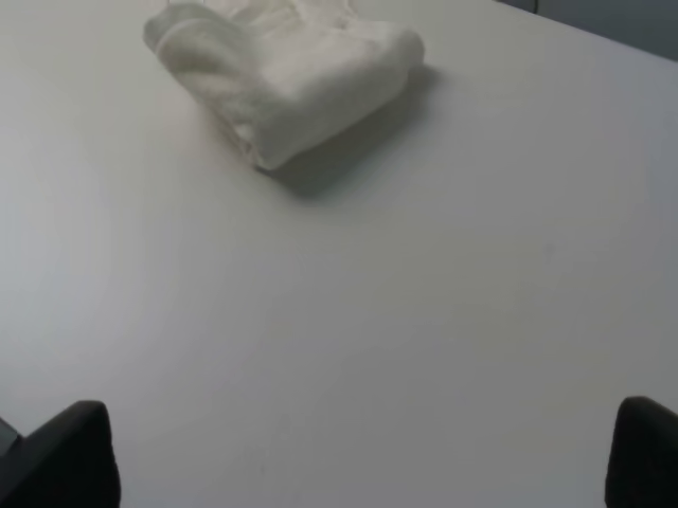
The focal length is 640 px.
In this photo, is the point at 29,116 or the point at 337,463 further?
the point at 29,116

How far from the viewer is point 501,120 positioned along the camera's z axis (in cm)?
52.0

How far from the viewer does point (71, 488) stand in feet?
0.359

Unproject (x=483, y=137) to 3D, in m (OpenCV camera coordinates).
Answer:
(0.112, -0.093, 0.509)

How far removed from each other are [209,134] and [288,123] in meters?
0.084

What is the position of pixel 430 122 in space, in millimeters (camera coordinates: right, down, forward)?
(72, -107, 519)

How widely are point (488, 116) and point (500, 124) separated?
1.2 cm

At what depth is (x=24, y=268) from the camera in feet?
1.446

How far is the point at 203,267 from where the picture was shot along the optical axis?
439 mm

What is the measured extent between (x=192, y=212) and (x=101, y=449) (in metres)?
0.355

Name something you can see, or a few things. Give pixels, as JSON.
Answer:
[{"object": "towel", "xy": [281, 75]}]

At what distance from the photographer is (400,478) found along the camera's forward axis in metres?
0.354

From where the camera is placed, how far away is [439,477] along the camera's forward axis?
1.165 feet

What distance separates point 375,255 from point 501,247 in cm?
8.7

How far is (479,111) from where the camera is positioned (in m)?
0.525

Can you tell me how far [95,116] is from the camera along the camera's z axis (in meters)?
0.523

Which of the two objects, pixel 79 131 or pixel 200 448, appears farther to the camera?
pixel 79 131
